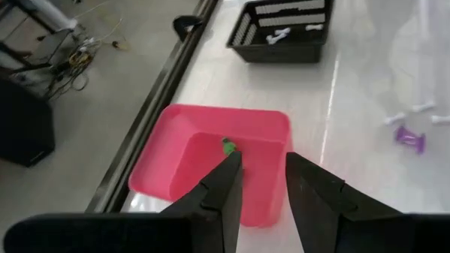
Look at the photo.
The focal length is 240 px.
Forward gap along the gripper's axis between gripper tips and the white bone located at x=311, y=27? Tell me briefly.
342 millimeters along the approach axis.
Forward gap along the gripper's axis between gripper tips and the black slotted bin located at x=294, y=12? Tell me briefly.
353 millimeters along the approach axis.
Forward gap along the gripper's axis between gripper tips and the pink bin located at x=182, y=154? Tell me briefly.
235 millimeters along the approach axis.
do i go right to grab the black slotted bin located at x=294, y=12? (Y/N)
Y
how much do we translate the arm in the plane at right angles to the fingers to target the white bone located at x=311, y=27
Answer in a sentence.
The move is 105 millimeters right and 63 millimeters up.
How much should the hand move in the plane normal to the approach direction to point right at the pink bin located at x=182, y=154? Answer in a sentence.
In the gripper's own frame, pointing the fingers straight at the pink bin located at x=182, y=154 calls for a shift of 102 millimeters left and 121 millimeters down.
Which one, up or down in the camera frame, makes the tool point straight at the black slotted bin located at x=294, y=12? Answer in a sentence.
I'd say up.
